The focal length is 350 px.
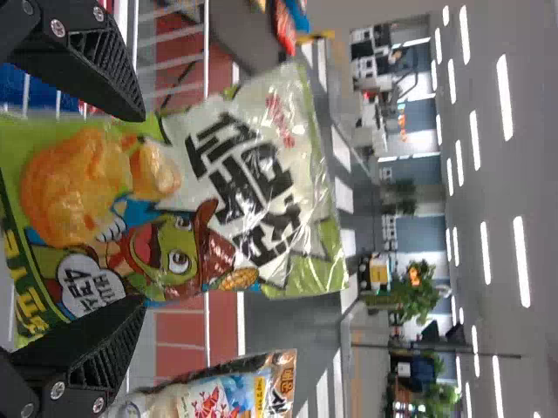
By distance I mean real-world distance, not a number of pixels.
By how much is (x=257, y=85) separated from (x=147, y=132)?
3.30 inches

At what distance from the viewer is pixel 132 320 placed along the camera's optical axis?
0.14m

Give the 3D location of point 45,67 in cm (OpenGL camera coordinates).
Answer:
(-7.5, 4.5, -10.8)

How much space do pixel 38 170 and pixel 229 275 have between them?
0.14 meters

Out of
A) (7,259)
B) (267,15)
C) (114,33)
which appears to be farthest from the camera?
(267,15)

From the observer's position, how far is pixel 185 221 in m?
0.21

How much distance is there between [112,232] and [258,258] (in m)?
0.09

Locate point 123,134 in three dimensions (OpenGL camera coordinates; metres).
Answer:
(-0.107, 0.049, -0.229)

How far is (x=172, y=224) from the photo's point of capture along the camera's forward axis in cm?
21.0

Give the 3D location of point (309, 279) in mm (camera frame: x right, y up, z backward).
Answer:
(18, -49, -233)

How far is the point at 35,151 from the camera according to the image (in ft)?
0.70

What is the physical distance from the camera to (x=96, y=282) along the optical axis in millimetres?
203

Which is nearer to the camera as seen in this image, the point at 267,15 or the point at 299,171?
the point at 299,171

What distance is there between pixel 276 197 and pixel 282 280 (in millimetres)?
56

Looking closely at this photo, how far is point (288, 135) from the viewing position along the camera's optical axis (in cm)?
23.3

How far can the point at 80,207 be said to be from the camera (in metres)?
0.21

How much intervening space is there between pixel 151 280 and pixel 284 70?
0.17 m

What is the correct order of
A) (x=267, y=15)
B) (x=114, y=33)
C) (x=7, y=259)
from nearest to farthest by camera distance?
(x=114, y=33)
(x=7, y=259)
(x=267, y=15)

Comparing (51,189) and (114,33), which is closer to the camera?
(114,33)

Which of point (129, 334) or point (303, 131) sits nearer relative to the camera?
point (129, 334)

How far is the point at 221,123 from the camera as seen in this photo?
233mm

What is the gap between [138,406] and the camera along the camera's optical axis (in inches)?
7.94
